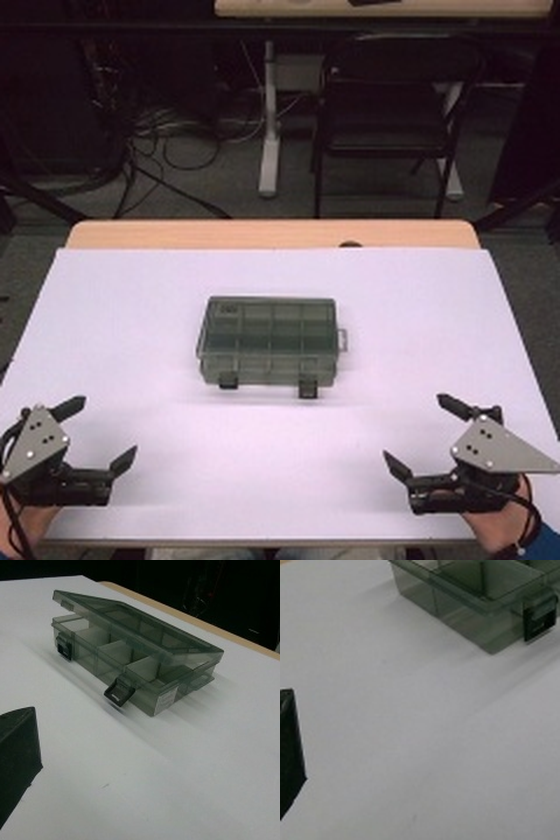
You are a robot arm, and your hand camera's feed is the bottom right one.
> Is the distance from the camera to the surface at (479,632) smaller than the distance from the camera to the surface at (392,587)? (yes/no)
yes
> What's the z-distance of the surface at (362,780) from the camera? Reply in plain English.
Looks like 20.2 cm.
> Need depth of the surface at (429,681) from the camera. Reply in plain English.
Its depth is about 24.8 cm.
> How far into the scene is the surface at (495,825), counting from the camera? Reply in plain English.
Estimated at 16.9 cm.
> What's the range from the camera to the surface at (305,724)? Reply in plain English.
Somewhere near 24.1 cm.
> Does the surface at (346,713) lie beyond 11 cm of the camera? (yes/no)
yes
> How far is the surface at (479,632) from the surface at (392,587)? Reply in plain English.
I get 12.8 cm.
